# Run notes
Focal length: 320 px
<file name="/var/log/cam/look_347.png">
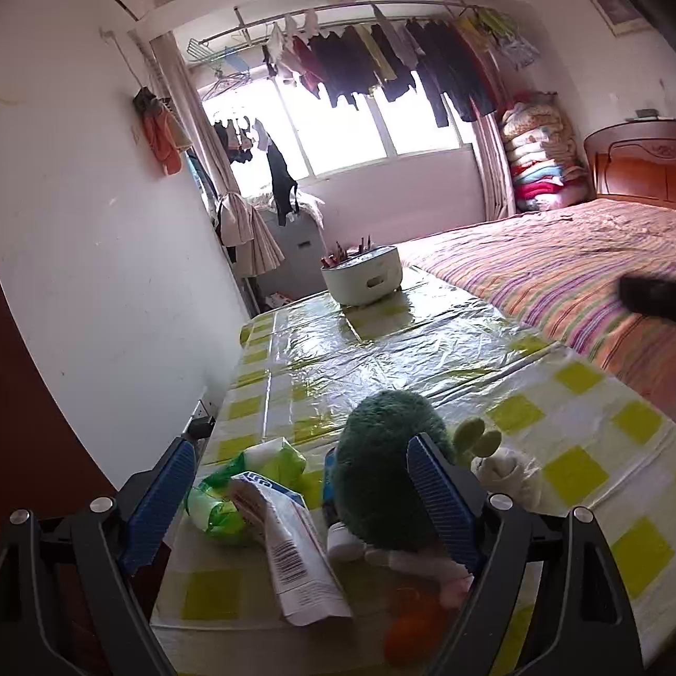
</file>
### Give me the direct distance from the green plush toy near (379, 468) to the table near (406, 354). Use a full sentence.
The direct distance between the green plush toy near (379, 468) and the table near (406, 354) works out to 37.0 centimetres.

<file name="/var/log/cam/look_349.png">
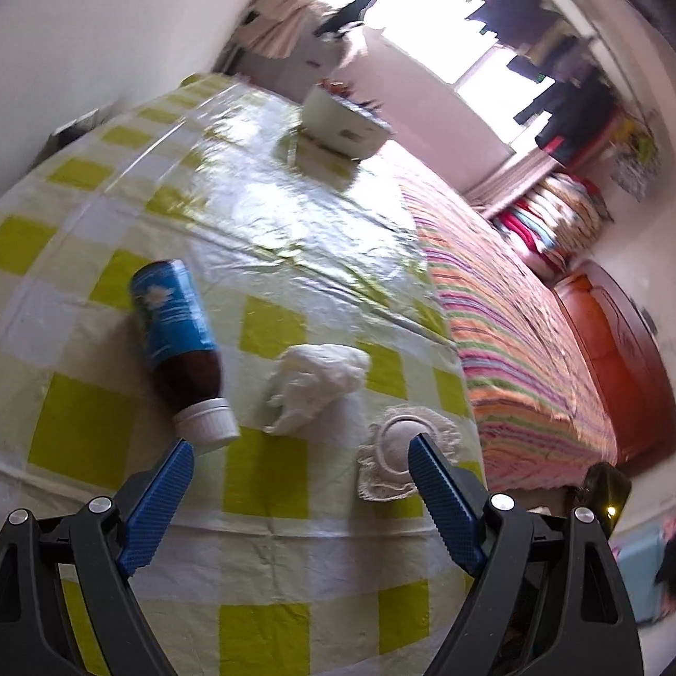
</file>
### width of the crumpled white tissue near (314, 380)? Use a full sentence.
Edge to edge, the crumpled white tissue near (314, 380) spans 4.7 centimetres.

